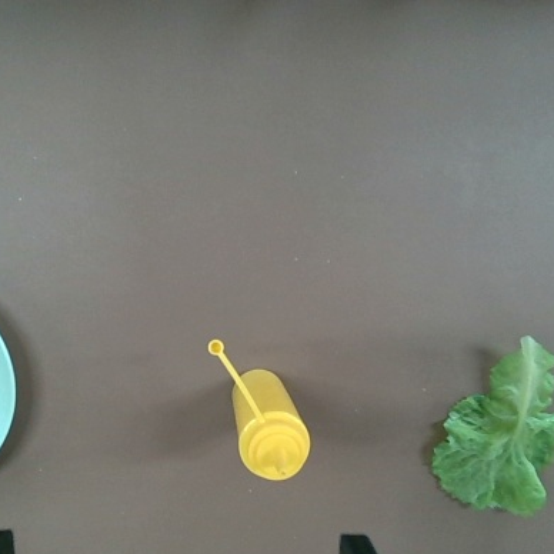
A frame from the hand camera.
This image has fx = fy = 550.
Query: To slide the lettuce leaf away from the yellow squeeze bottle @ [274, 441], which way do I push it, left or right, from the camera's view? Format: JSON
Result: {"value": "right"}
Query: Which side of the lettuce leaf, left or right in the camera view, faces away from the yellow squeeze bottle @ [274, 441]? Format: JSON
Result: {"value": "right"}
